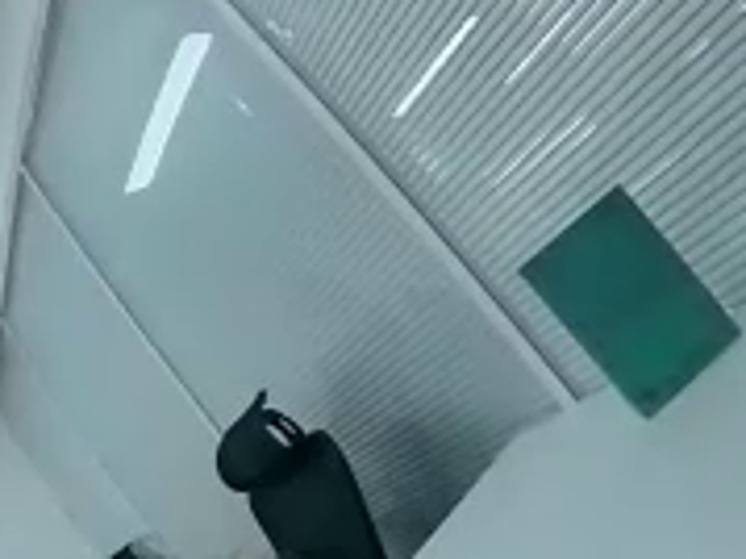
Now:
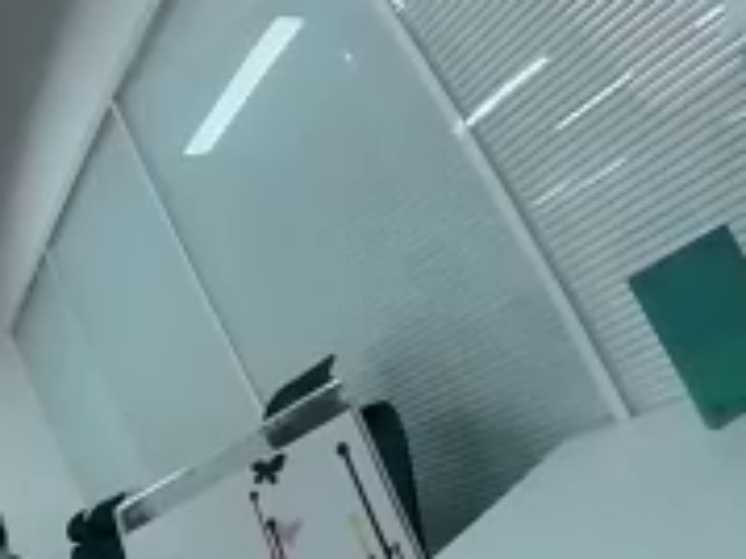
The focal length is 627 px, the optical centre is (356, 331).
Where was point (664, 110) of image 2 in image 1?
[540, 67]
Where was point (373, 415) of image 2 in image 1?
[315, 442]
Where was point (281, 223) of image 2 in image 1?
[198, 258]
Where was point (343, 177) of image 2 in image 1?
[243, 201]
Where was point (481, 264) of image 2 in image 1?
[393, 267]
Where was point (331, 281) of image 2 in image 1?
[258, 308]
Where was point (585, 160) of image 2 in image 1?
[470, 138]
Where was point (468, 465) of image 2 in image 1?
[427, 473]
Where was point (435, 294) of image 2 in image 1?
[357, 304]
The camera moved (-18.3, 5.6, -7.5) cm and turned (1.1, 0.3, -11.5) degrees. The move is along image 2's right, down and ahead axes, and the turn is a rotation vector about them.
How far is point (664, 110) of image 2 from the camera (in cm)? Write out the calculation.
Same point in image 1: (540, 67)
Lens distortion: too large to triangulate
Depth by eye ≈ 100.5 cm
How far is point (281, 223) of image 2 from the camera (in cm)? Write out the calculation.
Same point in image 1: (198, 258)
Lens distortion: small
Without the rotation = (198, 258) rotated by (-1.1, -0.3, 11.5) degrees = (211, 240)
Parallax in x = 211 - 281 = -70 px
Pixels from centre = 211 - 356 = -145 px
Depth = (focal length × move right - pixels from centre × move ahead) / parallax = (627 × (-18.3) - (-145) × (-7.5)) / (-70) = (-11474.1 - 1087.5) / (-70) = -12561.6 / (-70) = 179.5 cm
